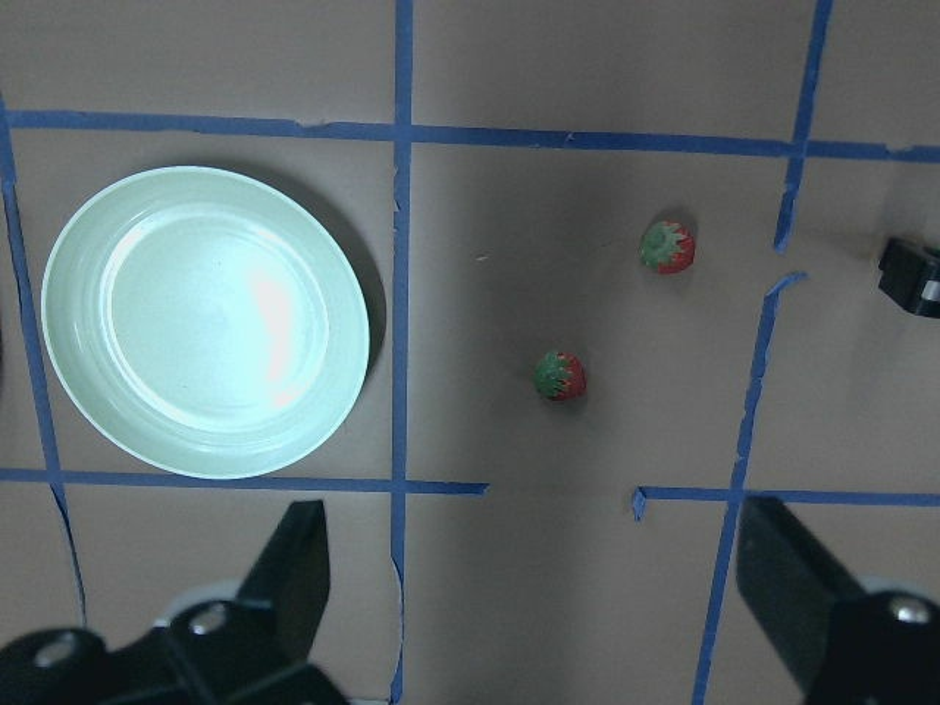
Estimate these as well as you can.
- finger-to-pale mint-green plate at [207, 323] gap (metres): 0.337
